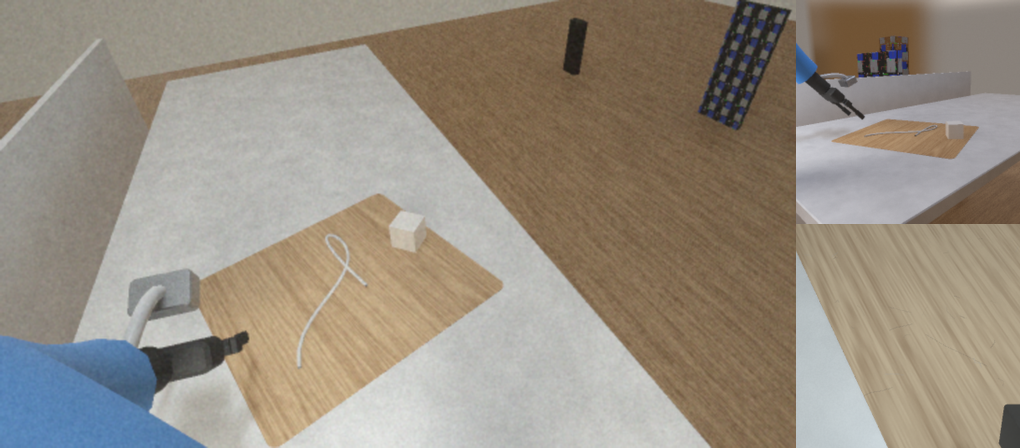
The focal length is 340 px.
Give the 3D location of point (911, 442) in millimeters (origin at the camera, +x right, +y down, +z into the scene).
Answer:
(1, 48, 153)

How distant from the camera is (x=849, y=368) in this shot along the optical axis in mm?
168

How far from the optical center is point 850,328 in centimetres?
17.6

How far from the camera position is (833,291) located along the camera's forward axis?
185mm

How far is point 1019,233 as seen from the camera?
0.21 meters

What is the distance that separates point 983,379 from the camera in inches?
6.66

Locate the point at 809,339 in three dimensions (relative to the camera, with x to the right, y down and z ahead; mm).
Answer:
(-51, 2, 173)

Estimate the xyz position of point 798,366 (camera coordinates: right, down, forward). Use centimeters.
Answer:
(-5.4, 1.5, 16.6)

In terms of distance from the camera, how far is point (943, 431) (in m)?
0.16

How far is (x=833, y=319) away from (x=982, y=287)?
0.08 m

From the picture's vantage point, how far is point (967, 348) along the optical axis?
0.18m

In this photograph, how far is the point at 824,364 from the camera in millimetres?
167

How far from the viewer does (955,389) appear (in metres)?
0.17
